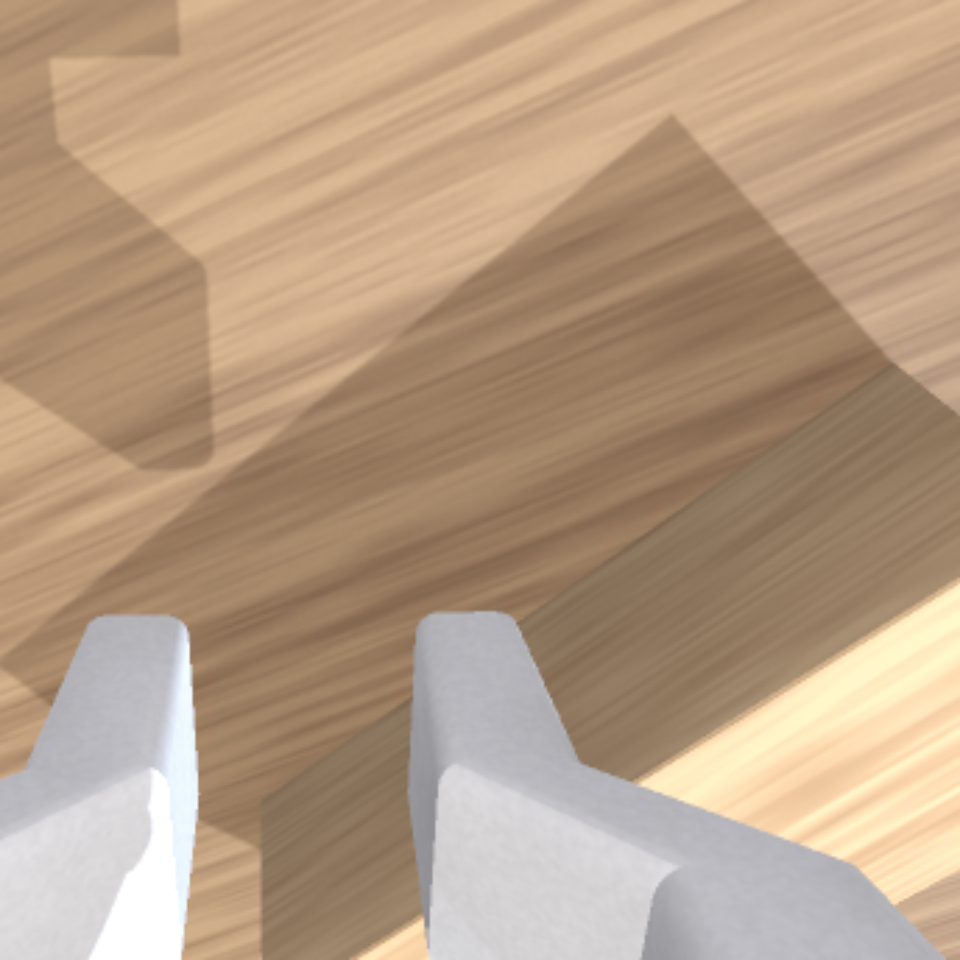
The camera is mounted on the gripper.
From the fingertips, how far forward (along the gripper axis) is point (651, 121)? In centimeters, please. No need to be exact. 3 cm.
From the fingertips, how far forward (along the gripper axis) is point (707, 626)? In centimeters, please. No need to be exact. 1 cm.
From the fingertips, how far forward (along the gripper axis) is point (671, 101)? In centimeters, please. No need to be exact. 3 cm.
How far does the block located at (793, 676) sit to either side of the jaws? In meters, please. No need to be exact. 0.04 m right.
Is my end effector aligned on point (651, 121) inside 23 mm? No.
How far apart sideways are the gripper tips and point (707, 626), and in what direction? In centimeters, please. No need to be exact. 4 cm right.
